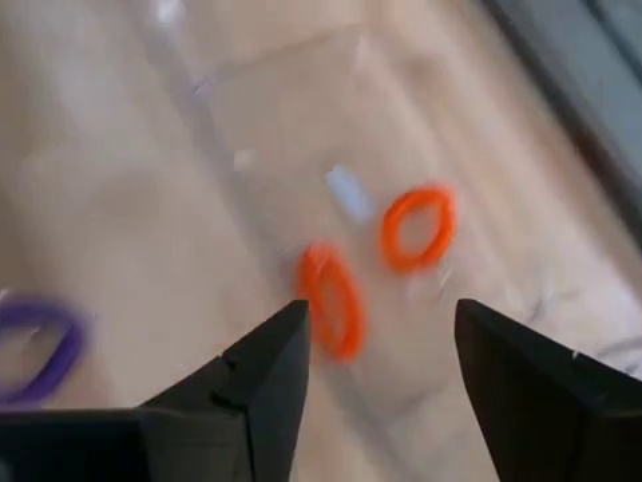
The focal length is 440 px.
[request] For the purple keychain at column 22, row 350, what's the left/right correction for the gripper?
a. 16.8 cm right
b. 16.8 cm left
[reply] b
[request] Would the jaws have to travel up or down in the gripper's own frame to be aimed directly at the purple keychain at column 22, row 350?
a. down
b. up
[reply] a
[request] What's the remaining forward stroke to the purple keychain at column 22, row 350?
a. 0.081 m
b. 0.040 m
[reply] a
